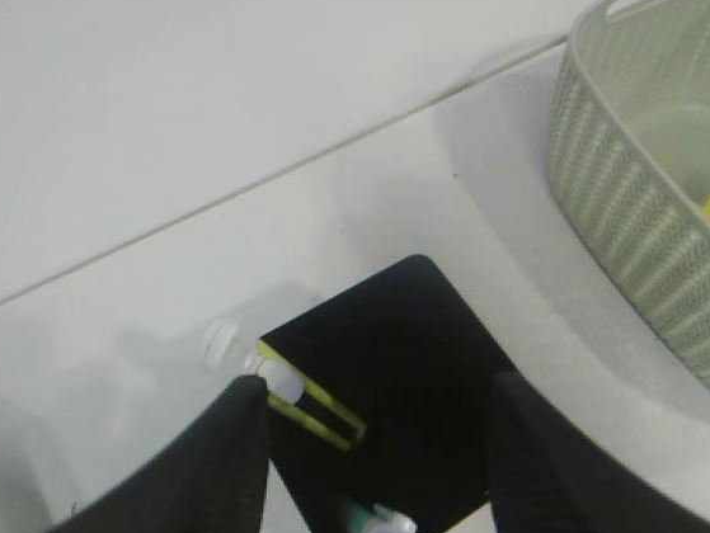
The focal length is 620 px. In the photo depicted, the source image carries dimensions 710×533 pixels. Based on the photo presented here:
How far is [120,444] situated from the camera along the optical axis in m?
0.28

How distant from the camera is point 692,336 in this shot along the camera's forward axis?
264mm

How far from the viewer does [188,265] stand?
0.32 m

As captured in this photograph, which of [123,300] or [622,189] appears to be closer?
[622,189]

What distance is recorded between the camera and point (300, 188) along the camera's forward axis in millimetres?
338

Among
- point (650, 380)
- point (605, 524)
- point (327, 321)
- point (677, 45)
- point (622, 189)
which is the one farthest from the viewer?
point (677, 45)

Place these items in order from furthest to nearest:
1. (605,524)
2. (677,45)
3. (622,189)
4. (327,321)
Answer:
(677,45) > (622,189) > (327,321) > (605,524)

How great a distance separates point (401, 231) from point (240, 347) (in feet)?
0.56

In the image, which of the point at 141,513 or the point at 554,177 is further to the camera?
the point at 554,177

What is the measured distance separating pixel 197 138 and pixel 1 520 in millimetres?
205

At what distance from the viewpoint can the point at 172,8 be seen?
15.70 inches

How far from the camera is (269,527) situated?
0.26 metres

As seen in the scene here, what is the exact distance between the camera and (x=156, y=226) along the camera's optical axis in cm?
32.5

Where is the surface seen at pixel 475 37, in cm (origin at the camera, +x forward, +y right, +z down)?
(39.2, 7.6, -14.5)

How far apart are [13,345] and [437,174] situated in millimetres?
227

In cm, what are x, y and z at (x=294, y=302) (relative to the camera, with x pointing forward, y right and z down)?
(30.6, -3.0, 1.8)

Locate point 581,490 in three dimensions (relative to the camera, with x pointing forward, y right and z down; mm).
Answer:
(79, 29, 28)

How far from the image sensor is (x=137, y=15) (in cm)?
39.6

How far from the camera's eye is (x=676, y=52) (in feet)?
1.11

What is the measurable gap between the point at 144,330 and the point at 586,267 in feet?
0.73

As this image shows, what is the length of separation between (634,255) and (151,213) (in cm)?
23.6

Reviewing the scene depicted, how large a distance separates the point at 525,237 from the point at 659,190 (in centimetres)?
9.5

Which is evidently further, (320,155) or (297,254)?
(320,155)
